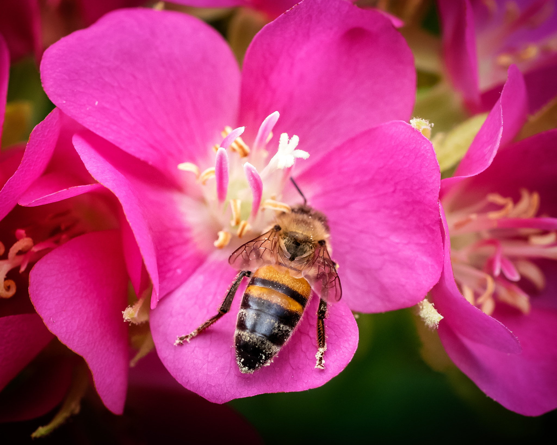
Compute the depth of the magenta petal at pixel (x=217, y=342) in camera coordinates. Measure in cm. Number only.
5.8
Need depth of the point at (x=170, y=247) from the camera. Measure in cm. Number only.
6.1
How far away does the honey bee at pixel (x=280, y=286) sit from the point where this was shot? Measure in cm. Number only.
5.8
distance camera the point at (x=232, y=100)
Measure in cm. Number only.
6.6
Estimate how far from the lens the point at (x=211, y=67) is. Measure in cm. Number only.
6.5
